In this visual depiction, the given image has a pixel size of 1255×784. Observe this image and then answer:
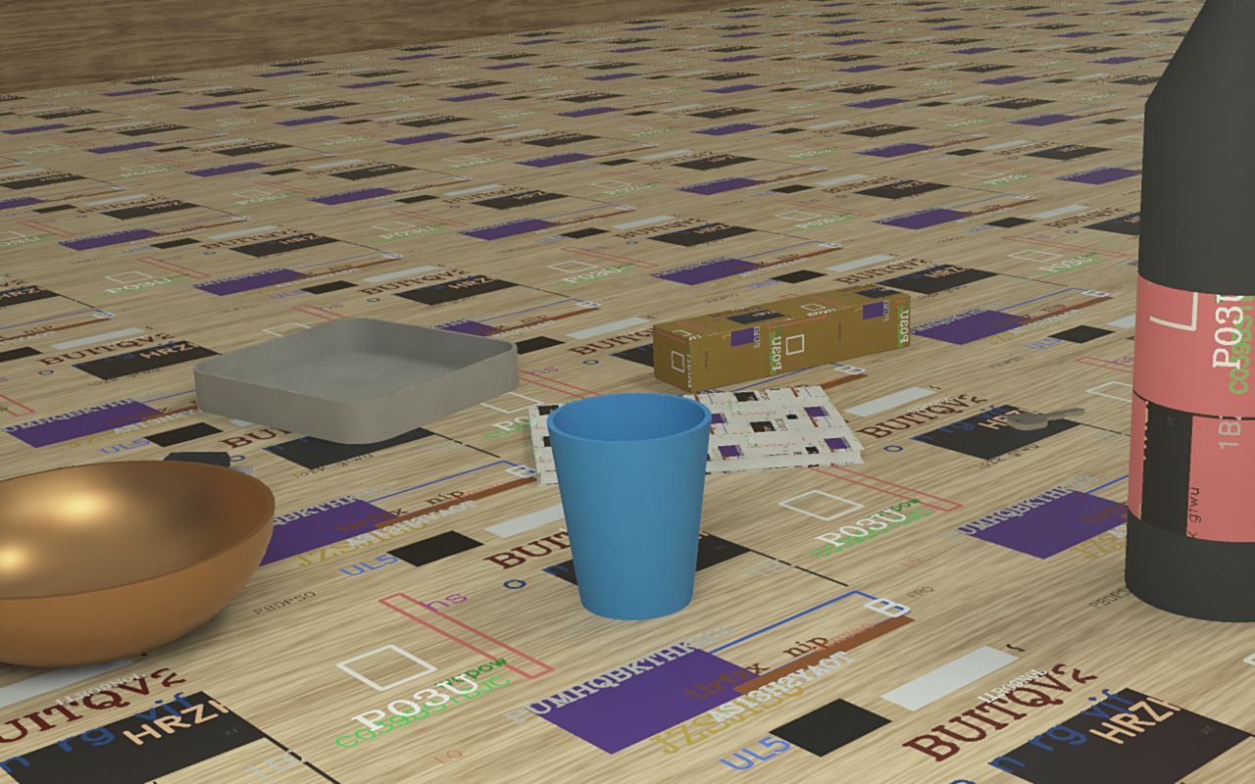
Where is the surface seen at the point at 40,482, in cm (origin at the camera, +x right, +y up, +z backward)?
(-30.4, -4.7, -92.4)

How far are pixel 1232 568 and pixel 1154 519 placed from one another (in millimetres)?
41

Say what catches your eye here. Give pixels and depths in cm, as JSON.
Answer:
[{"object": "box", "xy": [780, 336], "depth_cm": 122.9}, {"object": "bowl", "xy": [123, 545], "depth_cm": 92.6}]

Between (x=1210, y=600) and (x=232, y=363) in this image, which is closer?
(x=1210, y=600)

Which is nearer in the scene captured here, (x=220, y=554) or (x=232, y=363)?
(x=220, y=554)

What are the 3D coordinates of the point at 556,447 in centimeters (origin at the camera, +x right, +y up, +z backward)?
(-3.3, -2.6, -83.8)

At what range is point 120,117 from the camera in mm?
2691

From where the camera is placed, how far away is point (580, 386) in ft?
4.03

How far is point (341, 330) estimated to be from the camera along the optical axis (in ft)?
4.35

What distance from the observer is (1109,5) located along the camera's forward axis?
3758 millimetres

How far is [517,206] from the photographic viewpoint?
6.144ft

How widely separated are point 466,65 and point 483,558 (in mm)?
2346

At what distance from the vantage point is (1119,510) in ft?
3.16

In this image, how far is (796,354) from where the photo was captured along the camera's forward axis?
1240 mm

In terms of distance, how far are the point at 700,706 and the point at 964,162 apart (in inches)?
53.50

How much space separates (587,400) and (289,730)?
0.733 feet

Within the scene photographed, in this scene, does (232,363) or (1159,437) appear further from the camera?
(232,363)

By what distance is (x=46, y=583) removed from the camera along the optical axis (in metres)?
0.90
